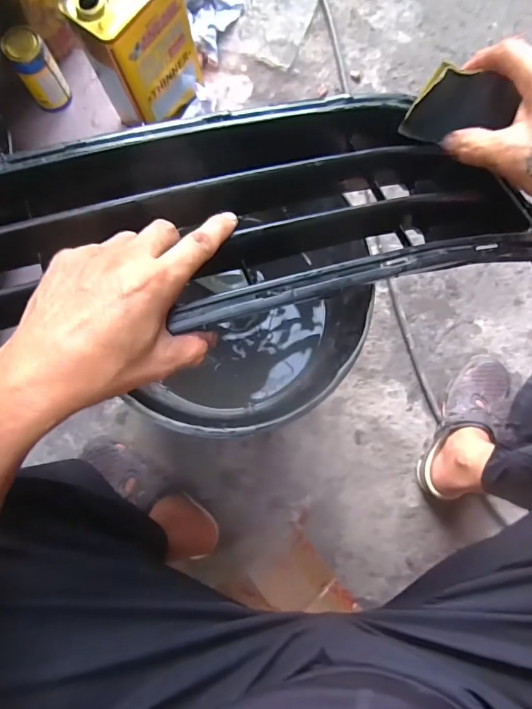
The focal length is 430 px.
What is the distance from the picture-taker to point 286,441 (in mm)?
750

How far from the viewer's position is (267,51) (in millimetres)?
842

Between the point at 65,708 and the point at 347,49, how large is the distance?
1.08 meters

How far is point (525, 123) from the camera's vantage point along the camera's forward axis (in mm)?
281

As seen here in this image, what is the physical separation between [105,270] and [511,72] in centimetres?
30.5

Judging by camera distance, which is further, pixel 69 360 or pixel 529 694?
pixel 529 694

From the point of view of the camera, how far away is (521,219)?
15.75 inches

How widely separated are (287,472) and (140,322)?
555 mm

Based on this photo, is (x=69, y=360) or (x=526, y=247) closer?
(x=69, y=360)

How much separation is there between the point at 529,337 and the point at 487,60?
0.65 m

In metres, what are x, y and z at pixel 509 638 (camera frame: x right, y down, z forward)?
(0.215, 0.250, 0.388)

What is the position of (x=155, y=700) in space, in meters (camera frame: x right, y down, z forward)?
(-0.094, 0.294, 0.374)

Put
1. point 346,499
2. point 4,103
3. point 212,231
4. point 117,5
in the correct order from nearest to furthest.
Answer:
point 212,231
point 117,5
point 346,499
point 4,103

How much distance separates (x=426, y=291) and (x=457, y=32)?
0.54 m

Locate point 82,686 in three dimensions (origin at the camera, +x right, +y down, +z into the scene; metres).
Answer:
(-0.150, 0.270, 0.357)

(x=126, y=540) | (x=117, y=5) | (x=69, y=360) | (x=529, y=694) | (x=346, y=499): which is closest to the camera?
(x=69, y=360)

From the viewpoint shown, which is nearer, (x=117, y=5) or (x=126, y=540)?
(x=126, y=540)

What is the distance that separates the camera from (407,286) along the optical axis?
0.84 m

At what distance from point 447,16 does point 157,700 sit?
1201mm

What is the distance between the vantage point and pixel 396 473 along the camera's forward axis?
0.79m

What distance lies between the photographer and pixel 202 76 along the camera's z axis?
2.744ft

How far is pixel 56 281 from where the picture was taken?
25.8cm

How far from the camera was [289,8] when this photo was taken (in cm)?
84.8
